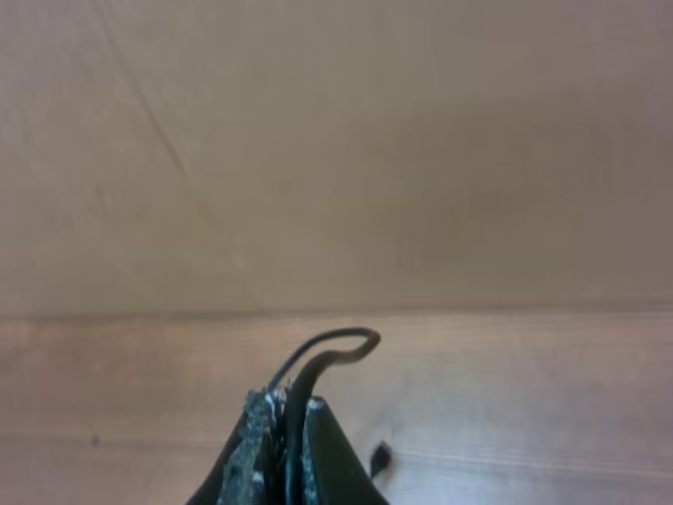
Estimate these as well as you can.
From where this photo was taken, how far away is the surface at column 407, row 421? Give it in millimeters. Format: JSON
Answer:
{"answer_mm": 477}
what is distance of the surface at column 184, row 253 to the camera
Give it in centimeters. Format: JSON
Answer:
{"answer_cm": 49.5}
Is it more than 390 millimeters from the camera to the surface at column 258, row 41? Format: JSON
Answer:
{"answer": false}
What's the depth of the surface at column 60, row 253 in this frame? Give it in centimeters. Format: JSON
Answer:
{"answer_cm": 51.2}
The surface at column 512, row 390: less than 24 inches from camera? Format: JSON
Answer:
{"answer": true}
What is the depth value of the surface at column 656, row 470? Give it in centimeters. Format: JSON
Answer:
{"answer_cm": 41.5}
